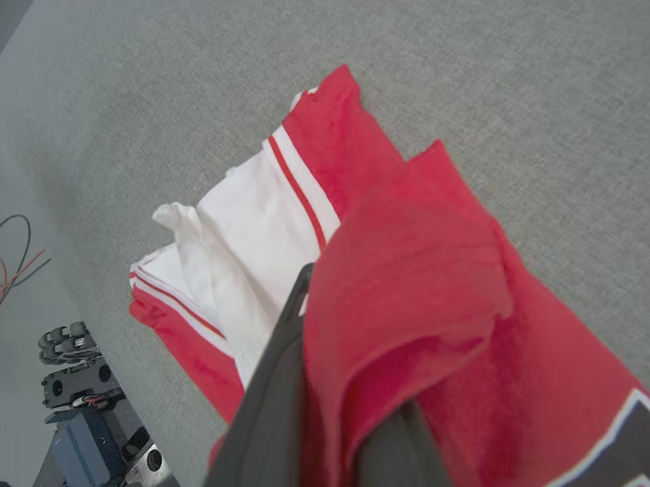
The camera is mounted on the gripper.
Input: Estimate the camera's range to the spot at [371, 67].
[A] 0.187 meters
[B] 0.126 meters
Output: A
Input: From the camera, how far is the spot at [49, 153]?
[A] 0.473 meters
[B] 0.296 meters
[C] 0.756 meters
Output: B
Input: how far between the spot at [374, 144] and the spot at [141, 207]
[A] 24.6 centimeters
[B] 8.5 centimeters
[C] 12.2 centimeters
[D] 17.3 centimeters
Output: D
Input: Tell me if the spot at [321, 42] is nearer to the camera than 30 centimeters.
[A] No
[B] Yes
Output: B
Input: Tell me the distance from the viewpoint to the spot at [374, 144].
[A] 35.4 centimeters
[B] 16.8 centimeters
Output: B
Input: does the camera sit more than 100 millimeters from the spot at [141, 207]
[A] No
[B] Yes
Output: B
